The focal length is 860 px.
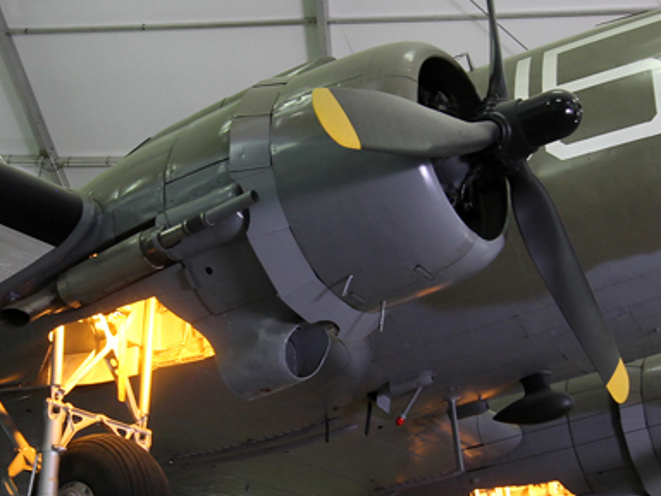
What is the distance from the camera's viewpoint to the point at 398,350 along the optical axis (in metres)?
6.50

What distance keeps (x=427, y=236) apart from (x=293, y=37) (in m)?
13.8

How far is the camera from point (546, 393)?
6.65m

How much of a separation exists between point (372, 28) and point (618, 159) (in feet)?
41.3

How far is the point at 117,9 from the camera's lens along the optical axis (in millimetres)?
17758

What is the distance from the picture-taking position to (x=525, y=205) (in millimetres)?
5334

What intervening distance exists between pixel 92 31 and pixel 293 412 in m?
13.3

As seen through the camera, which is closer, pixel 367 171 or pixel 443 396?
pixel 367 171

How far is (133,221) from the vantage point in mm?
5581

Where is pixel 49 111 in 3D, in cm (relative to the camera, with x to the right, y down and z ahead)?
(-654, -313, 1969)

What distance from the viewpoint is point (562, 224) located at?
5.42 meters

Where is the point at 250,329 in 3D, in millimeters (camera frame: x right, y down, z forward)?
(-499, 511, 5205)

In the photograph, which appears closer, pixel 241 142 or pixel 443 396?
pixel 241 142

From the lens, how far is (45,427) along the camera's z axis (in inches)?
203

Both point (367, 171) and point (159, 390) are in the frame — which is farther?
point (159, 390)

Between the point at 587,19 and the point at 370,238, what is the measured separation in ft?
46.6

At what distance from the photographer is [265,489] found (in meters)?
10.3

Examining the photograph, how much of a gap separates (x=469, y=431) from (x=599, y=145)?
3.68 meters

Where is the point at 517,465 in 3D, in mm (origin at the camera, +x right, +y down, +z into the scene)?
(2038, 2415, 9411)

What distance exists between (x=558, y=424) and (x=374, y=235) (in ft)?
17.3

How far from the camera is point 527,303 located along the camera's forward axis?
618cm
